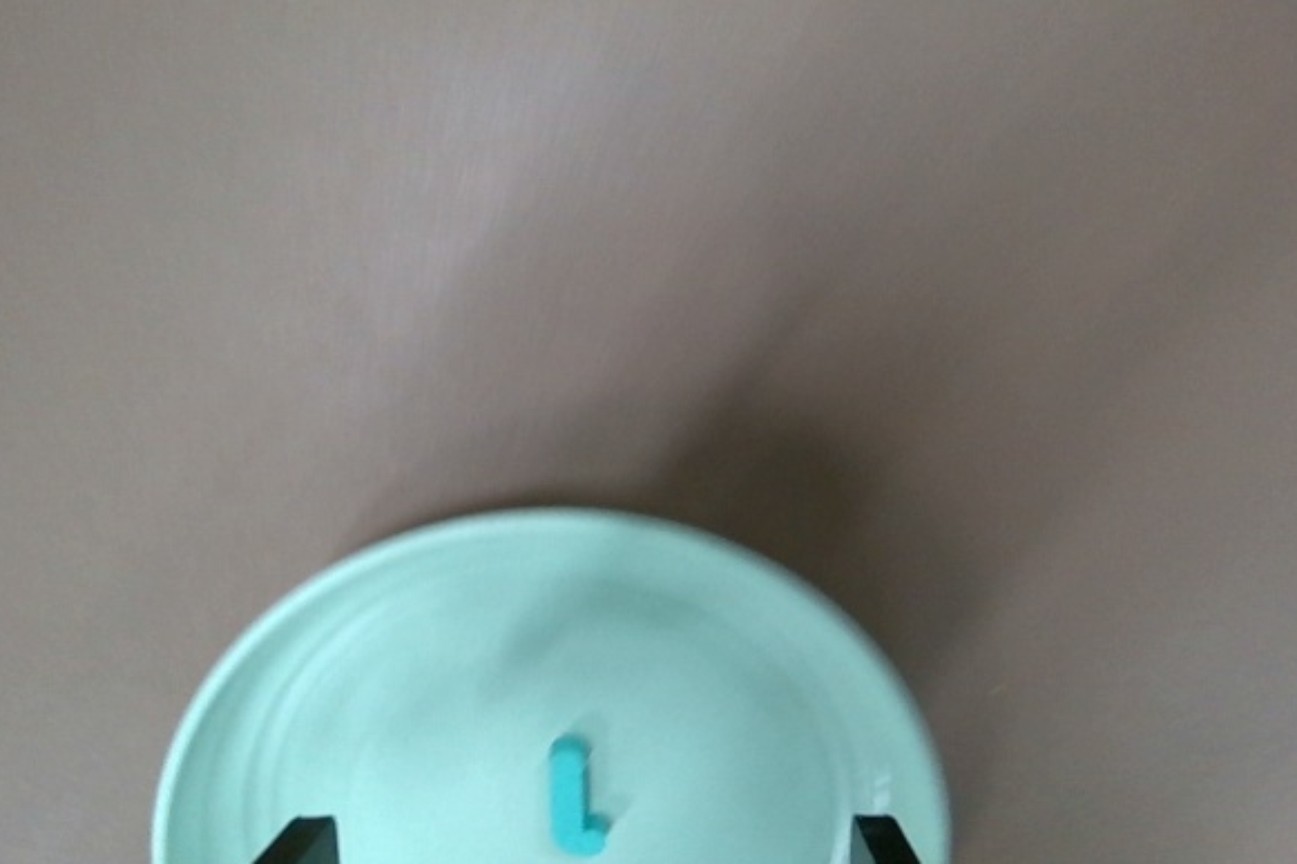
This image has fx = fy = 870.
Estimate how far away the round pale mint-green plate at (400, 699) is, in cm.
20.6
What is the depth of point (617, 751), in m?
0.226
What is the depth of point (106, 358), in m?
0.197
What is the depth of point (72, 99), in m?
0.183
